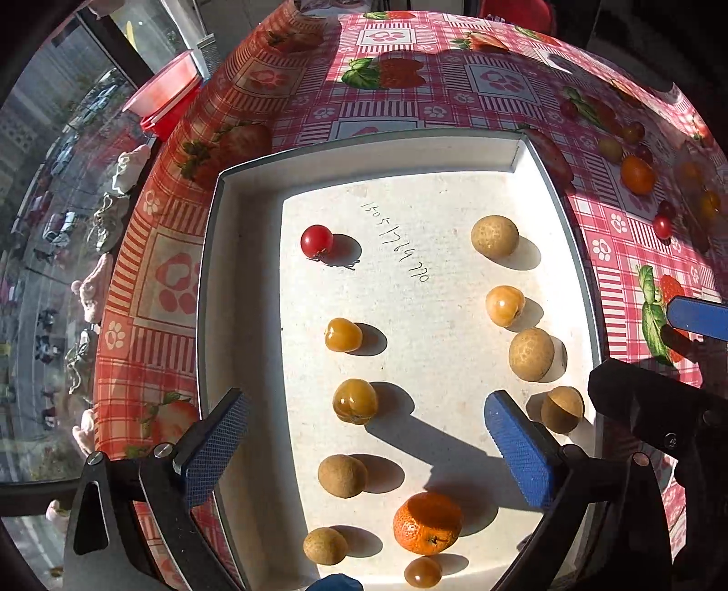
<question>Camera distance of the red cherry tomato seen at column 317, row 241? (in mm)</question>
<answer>154 mm</answer>
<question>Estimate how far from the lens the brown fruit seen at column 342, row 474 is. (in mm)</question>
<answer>121 mm</answer>
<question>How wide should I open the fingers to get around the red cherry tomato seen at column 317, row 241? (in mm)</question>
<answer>19 mm</answer>
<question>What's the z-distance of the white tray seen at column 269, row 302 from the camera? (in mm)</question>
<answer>165 mm</answer>
